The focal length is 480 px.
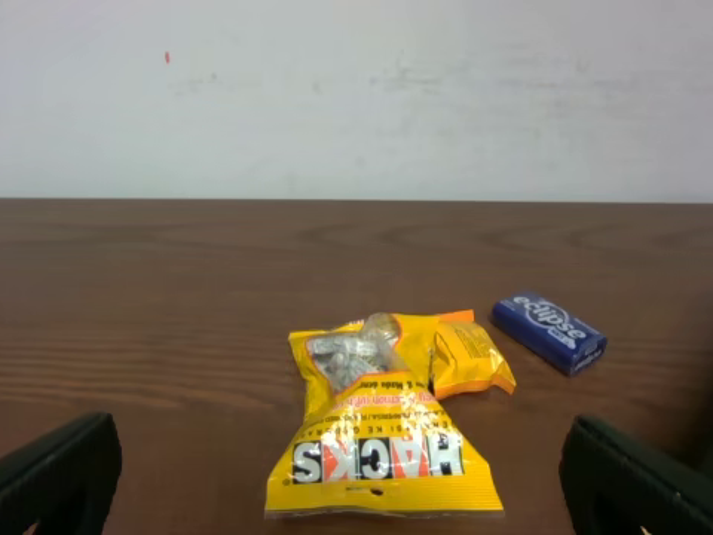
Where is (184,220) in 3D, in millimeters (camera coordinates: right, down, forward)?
(-201, -55, 554)

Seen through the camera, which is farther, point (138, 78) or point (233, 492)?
point (138, 78)

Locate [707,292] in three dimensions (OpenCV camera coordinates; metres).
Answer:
(0.321, 0.022, 0.451)

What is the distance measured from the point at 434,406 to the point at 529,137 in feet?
1.398

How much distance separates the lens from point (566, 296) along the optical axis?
43.8cm

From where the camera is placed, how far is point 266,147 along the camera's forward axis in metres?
0.582

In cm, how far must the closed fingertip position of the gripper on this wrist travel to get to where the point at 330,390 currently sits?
19.8

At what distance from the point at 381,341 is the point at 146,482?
16.0cm

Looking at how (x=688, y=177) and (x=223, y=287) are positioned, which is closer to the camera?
(x=223, y=287)

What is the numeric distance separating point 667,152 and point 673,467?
25.15 inches

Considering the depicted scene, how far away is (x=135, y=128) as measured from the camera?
56.7 cm

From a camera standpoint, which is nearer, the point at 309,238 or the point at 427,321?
the point at 427,321

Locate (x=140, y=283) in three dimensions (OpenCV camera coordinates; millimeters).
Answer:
(-202, 15, 440)

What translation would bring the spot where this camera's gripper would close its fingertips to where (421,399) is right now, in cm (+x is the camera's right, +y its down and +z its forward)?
(4.0, 3.8, 17.1)

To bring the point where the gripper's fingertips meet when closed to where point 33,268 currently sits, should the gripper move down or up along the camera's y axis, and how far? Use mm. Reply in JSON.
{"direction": "up", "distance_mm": 33}

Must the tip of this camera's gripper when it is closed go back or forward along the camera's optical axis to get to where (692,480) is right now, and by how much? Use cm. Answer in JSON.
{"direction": "back", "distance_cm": 2.7}

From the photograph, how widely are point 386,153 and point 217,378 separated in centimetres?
35.8

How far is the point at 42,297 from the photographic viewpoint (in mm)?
415

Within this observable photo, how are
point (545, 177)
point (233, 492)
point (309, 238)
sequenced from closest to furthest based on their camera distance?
point (233, 492)
point (309, 238)
point (545, 177)

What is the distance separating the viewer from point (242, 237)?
524 millimetres

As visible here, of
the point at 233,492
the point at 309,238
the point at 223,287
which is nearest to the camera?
the point at 233,492

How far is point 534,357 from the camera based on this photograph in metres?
0.368

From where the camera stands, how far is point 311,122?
568 mm

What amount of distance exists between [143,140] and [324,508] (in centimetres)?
50.1

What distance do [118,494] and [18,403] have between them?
0.113 m

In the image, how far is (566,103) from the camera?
563 mm

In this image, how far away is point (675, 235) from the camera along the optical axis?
54.8 centimetres
